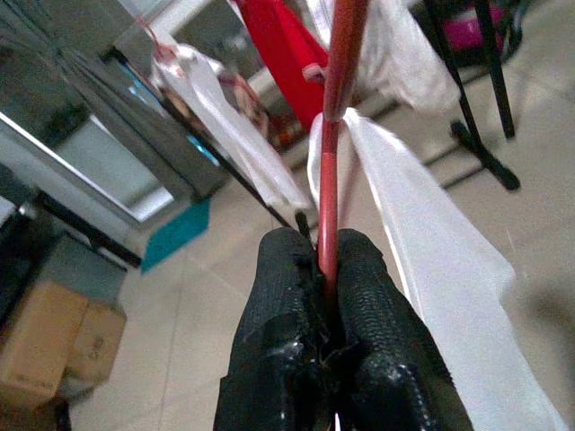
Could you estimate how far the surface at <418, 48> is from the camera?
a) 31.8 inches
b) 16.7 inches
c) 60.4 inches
a) 31.8 inches
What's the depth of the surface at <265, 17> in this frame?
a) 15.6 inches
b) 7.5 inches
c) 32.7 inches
c) 32.7 inches
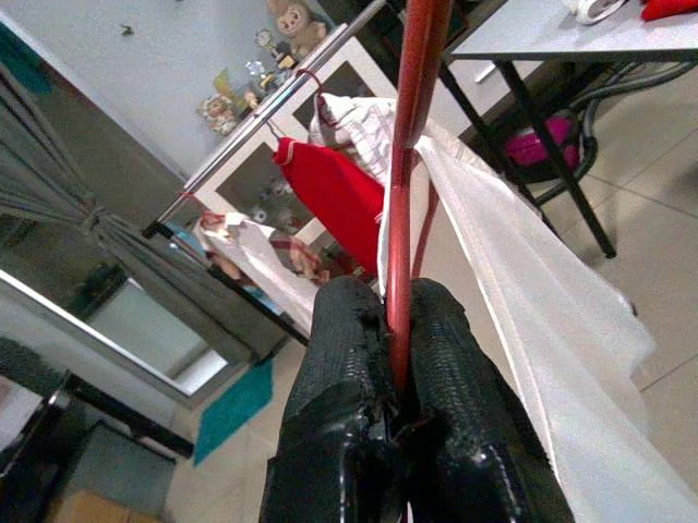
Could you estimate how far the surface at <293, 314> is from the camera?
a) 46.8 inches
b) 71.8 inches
a) 46.8 inches
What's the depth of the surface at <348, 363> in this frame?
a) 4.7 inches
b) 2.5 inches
b) 2.5 inches
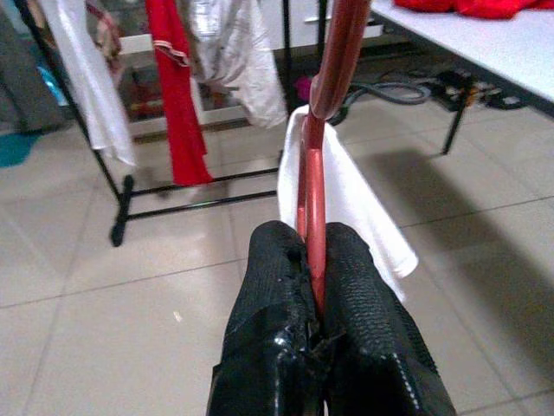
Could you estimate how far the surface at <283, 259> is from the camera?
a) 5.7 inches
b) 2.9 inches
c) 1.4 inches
b) 2.9 inches
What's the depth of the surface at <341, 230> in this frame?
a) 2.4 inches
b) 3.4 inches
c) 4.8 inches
b) 3.4 inches
